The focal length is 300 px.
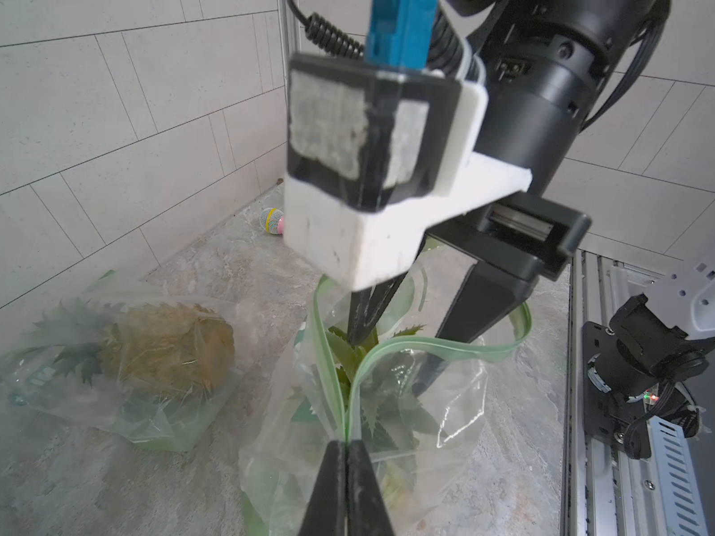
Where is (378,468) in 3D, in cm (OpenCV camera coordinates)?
(1.4, 12.5, 19.4)

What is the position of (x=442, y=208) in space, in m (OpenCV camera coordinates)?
(0.023, -0.015, 0.084)

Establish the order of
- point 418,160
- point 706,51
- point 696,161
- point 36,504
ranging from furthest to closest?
point 696,161, point 706,51, point 36,504, point 418,160

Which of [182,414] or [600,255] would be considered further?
[600,255]

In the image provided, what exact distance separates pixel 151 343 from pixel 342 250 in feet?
1.154

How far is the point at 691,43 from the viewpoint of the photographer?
1.527 ft

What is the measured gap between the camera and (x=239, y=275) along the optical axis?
55.2 centimetres

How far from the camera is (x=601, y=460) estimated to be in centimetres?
37.4

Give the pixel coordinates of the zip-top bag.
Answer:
[453, 418]

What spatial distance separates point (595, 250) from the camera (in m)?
0.666

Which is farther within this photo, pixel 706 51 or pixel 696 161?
pixel 696 161

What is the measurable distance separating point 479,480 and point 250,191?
0.702 meters

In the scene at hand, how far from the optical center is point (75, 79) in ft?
1.284

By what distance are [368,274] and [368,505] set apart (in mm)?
48

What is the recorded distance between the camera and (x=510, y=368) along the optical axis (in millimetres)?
460

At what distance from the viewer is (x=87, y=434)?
35.1cm

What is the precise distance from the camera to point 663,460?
1.239ft

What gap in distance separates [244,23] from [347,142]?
69.7cm
